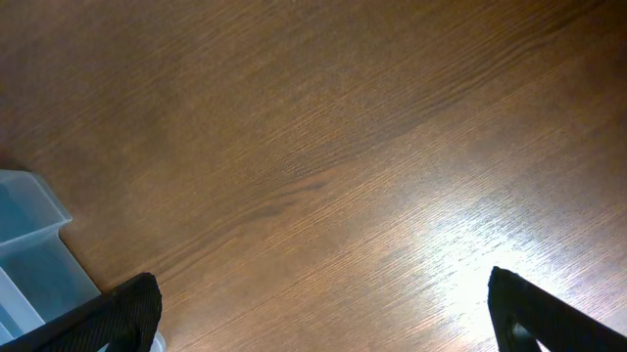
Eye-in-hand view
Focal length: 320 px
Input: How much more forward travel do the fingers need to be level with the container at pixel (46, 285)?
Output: approximately 13.9 cm
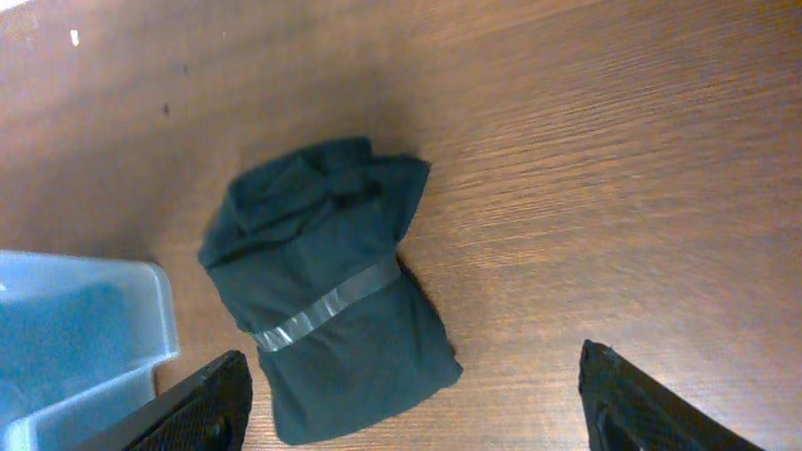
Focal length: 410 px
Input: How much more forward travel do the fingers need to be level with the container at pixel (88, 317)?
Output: approximately 12.6 cm
